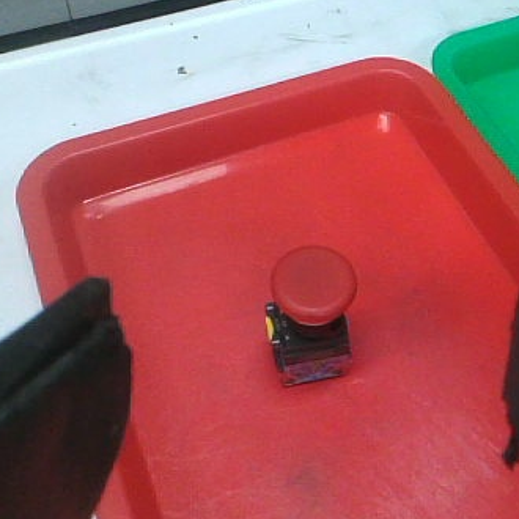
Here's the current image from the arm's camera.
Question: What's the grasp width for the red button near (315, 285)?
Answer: 3.6 centimetres.

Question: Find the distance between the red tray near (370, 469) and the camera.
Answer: 36.3 centimetres.

